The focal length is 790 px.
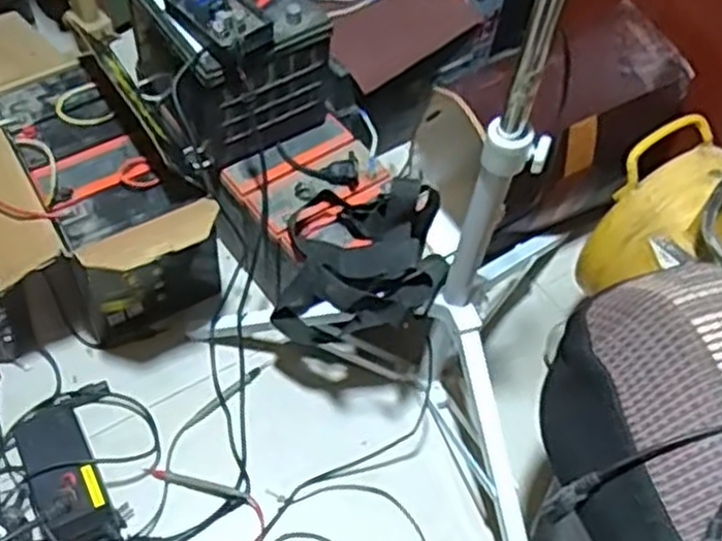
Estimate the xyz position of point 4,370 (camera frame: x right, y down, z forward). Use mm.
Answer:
(-477, 132, 993)

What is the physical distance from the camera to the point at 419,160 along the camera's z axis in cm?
116.2

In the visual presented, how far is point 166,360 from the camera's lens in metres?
1.040

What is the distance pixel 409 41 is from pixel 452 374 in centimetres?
45.0

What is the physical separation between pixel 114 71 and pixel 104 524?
1.984 ft

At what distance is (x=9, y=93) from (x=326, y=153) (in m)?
0.436

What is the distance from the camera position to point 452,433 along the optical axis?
1.025 m

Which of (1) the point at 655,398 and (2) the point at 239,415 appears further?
(2) the point at 239,415

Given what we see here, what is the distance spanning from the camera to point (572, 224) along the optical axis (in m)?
1.187

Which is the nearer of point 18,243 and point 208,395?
point 18,243

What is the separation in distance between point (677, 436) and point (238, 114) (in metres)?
0.592

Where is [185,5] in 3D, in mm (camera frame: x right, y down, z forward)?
(-204, -302, 916)

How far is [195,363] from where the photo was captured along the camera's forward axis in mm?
1043

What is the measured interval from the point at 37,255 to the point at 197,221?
19.3cm

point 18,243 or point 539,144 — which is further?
point 18,243

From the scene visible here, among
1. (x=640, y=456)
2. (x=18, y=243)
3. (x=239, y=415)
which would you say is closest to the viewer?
(x=640, y=456)

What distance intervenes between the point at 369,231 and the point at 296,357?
8.53 inches

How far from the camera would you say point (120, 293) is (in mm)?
982

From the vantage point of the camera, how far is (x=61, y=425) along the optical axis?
0.954 m

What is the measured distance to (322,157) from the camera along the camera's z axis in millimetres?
1062

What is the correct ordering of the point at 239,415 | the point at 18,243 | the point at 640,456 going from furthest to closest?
the point at 239,415 → the point at 18,243 → the point at 640,456

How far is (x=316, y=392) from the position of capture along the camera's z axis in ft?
3.406

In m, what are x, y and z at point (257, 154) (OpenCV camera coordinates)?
(-0.139, -0.151, 1.047)
